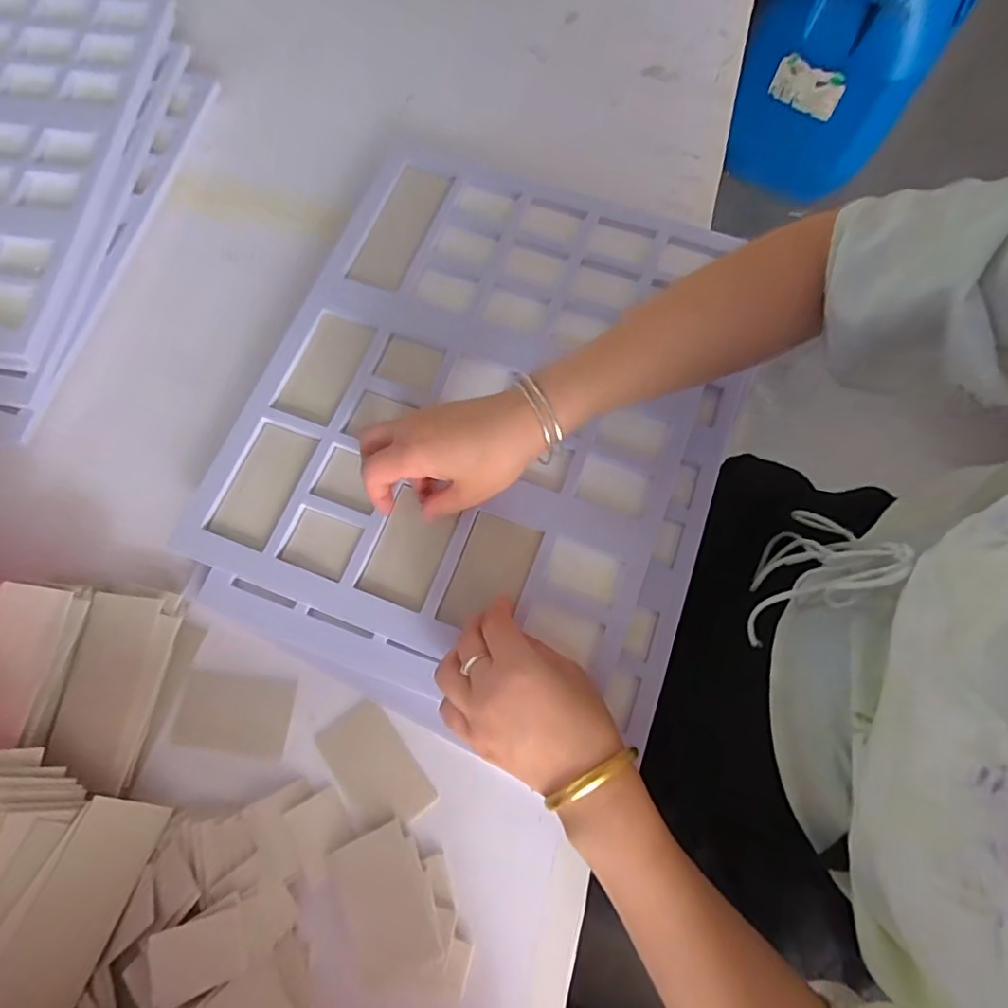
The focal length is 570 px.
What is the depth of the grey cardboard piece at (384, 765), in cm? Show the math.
Edge pixels: (339, 715), (410, 823)
Actual span: about 9.5 cm
Apparent span = sqrt((410 - 339)^2 + (823 - 715)^2) = 129 px
Distance from the camera = focal length * actual span / apparent span = 570 * 9.5 / 129 = 42.0 cm
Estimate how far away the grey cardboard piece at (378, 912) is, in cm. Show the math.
Edge pixels: (367, 833), (415, 976)
Actual span: about 10.5 cm
Apparent span = sqrt((415 - 367)^2 + (976 - 833)^2) = 151 px
Distance from the camera = focal length * actual span / apparent span = 570 * 10.5 / 151 = 39.6 cm
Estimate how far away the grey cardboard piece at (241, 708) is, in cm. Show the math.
Edge pixels: (180, 703), (290, 722)
Actual span: about 8.6 cm
Apparent span = sqrt((290 - 180)^2 + (722 - 703)^2) = 112 px
Distance from the camera = focal length * actual span / apparent span = 570 * 8.6 / 112 = 43.8 cm
